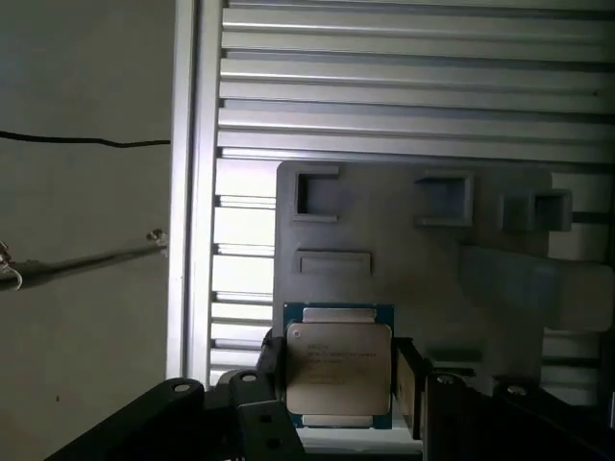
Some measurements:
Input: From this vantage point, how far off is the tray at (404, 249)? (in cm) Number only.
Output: 30.1
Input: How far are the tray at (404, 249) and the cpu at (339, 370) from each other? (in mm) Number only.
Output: 166
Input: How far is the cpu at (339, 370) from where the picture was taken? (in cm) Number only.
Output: 15.5
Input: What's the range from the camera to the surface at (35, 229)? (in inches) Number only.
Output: 45.7
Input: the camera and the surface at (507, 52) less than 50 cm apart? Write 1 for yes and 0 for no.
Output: 1
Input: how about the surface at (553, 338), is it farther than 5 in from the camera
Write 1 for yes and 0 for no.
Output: 1
